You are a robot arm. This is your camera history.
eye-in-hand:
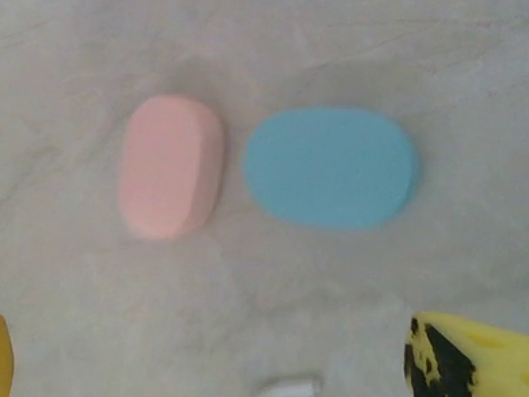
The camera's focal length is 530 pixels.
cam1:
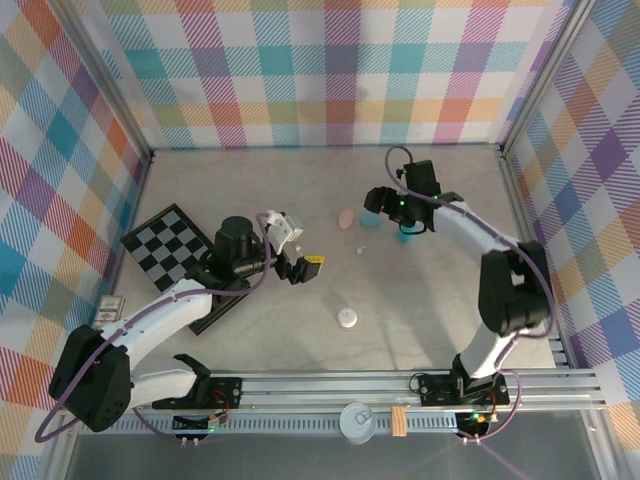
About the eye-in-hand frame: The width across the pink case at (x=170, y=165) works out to four centimetres.
